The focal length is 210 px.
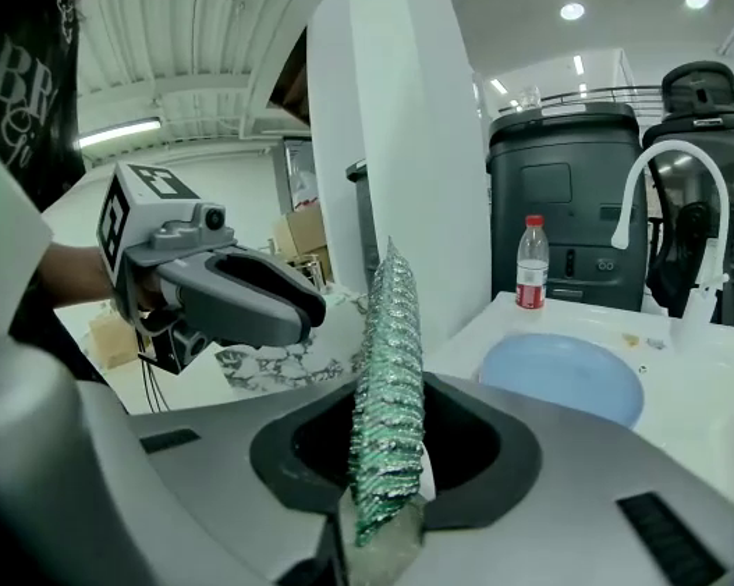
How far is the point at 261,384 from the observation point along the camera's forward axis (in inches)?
20.57

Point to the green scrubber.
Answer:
[386, 358]

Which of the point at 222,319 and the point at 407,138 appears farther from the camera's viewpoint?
the point at 407,138

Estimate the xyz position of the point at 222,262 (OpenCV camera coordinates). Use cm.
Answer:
(-11.4, -2.1, 15.1)

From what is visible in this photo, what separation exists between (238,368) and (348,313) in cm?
33.3

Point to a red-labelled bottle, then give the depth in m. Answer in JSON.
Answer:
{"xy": [534, 260], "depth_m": 0.332}

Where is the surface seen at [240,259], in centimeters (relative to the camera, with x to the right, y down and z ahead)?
(-10.7, -2.6, 16.5)

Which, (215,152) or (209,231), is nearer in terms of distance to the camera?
(209,231)

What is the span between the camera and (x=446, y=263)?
15.93 inches

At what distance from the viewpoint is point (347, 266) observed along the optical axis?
134.3 centimetres

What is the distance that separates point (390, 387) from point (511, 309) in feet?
1.59

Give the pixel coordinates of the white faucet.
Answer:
(722,188)

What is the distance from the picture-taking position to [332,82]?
3.164 feet

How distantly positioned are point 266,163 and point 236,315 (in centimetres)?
349.8

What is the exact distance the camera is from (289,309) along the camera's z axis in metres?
0.12

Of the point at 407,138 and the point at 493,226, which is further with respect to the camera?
the point at 493,226

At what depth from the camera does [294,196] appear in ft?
6.24

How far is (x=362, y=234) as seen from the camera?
1155 mm

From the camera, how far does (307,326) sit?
0.406 feet
